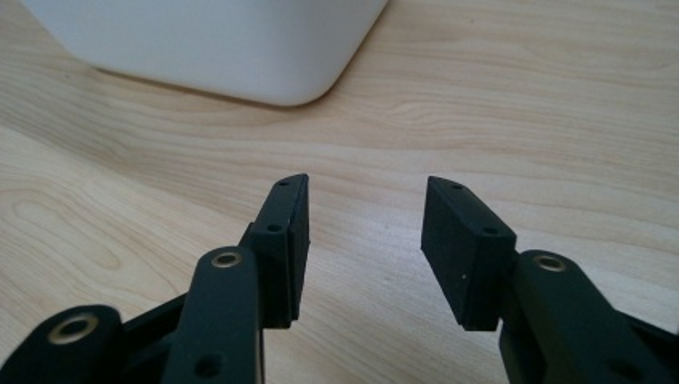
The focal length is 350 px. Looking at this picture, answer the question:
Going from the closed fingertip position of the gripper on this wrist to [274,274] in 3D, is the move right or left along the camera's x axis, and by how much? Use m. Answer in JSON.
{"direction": "left", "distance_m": 0.023}

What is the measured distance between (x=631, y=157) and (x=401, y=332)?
145mm

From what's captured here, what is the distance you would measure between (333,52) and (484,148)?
10.1 cm

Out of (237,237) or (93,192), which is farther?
(93,192)

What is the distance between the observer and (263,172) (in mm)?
203

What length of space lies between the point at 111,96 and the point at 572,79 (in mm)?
323

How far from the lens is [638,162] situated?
17.1 cm

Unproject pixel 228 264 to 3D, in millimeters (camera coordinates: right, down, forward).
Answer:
(-22, 15, 69)

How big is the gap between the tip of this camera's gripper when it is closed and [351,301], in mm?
60

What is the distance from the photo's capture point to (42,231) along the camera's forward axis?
0.670ft

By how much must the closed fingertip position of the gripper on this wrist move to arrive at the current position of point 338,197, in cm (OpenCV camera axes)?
(-0.9, -0.3, 7.3)

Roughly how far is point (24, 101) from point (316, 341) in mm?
316

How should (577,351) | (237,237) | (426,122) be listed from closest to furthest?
(577,351) < (237,237) < (426,122)

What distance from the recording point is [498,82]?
21.4 cm

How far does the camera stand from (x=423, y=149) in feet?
0.64

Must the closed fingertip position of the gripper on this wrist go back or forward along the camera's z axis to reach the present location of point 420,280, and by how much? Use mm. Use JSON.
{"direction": "forward", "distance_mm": 43}

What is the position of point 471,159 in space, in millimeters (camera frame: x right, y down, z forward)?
(71, -17, 186)

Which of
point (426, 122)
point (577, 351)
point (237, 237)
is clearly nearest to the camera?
point (577, 351)

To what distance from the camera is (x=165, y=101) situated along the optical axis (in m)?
0.26

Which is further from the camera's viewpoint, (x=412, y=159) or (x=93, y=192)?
(x=93, y=192)

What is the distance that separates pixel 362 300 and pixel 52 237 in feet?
0.60

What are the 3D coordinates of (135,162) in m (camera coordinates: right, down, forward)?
(-0.132, -0.019, 0.224)

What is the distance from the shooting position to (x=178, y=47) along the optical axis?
0.683 feet

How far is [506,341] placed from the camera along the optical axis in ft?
0.24

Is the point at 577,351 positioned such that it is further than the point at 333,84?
No

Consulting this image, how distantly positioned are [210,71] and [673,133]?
258mm

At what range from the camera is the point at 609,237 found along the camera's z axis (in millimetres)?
153
